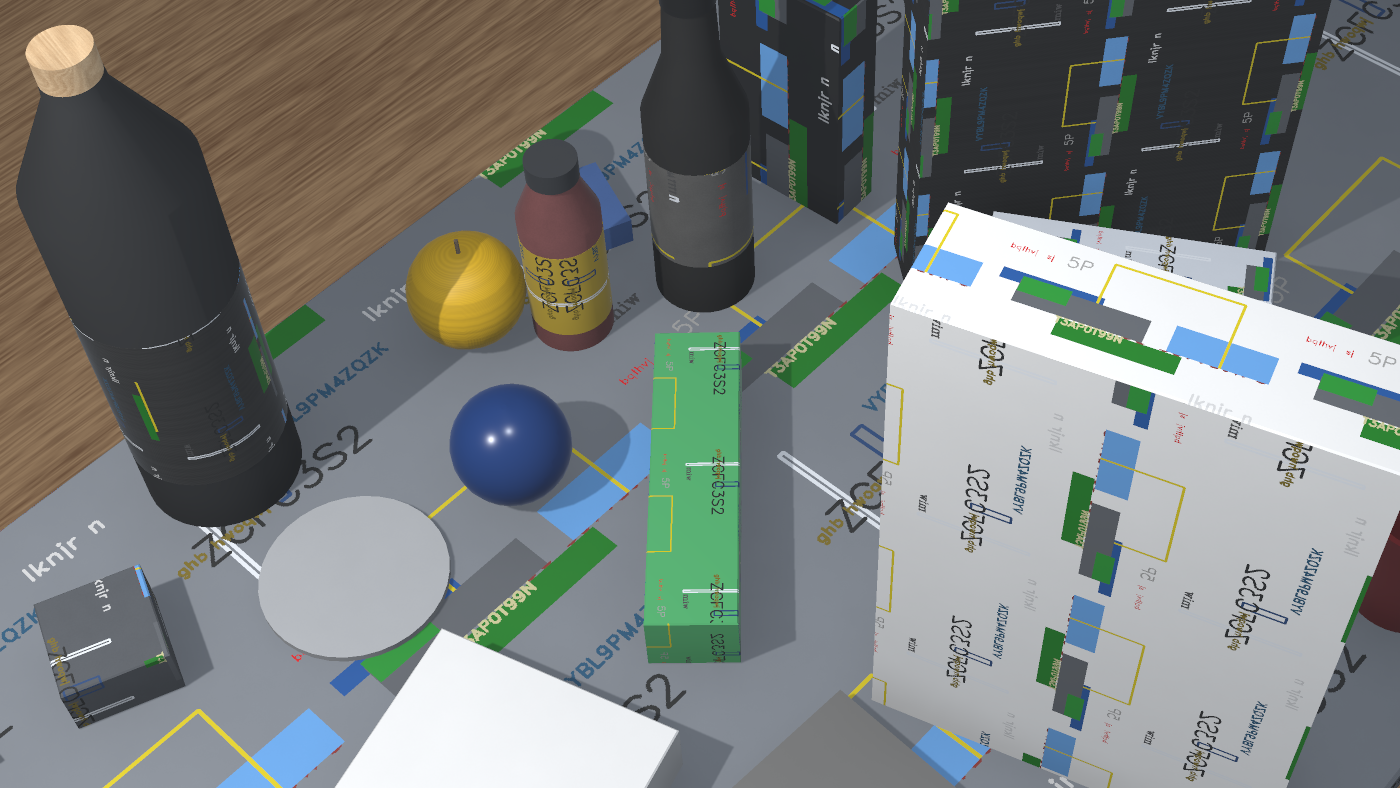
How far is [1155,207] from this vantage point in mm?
1114

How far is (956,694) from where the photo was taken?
0.96 metres

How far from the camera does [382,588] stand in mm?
1051

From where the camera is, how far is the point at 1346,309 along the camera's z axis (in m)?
1.15

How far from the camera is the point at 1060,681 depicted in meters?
0.90

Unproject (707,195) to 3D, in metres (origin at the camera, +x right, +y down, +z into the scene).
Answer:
(0.004, -0.110, 1.089)

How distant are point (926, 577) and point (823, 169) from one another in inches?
14.22

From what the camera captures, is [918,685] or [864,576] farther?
[864,576]

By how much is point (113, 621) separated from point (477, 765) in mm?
214

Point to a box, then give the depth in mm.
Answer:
[108, 646], 1002 mm

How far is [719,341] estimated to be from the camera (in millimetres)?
1102

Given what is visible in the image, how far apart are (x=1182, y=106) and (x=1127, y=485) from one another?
350 millimetres

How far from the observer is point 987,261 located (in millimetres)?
769

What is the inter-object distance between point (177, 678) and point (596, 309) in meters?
0.31

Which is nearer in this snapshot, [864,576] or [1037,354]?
[1037,354]

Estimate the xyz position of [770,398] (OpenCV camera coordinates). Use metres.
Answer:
(0.040, 0.003, 1.124)

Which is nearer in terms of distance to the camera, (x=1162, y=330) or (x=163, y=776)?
(x=1162, y=330)

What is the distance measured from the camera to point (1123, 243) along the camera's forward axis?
3.509 feet

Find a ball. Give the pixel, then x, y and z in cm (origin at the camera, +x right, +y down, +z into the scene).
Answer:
(510,444), at (-10.0, 2.7, 103.7)
